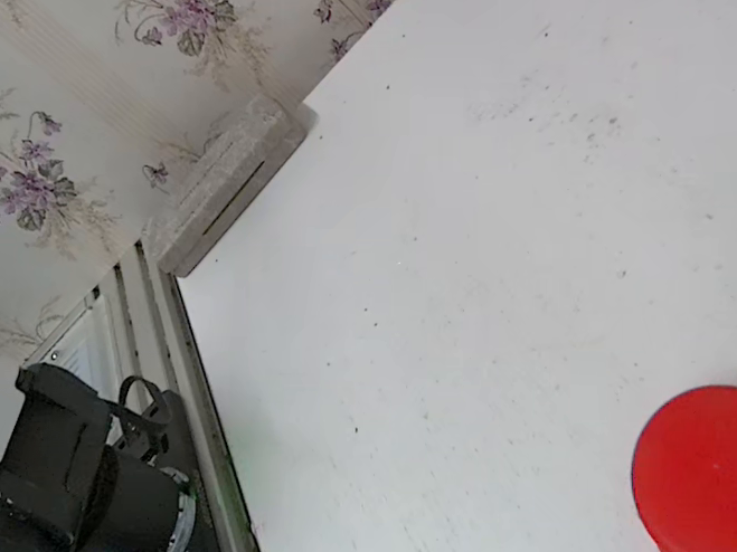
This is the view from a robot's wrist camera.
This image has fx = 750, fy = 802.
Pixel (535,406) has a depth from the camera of 376 millimetres.
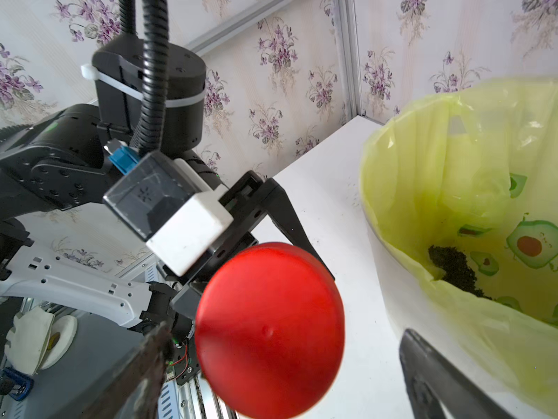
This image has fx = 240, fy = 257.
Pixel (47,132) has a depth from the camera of 183 millimetres.
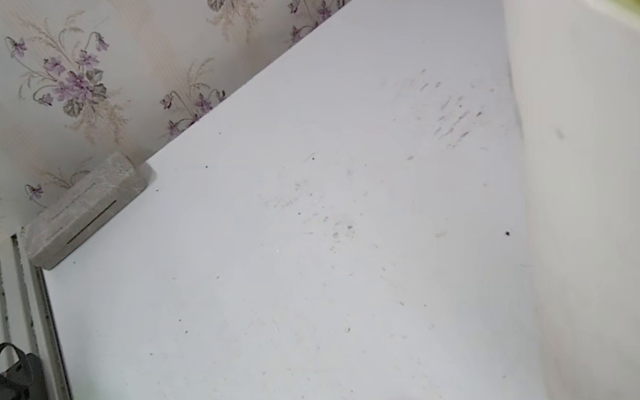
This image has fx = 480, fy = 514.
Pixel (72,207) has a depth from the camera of 560 millimetres.
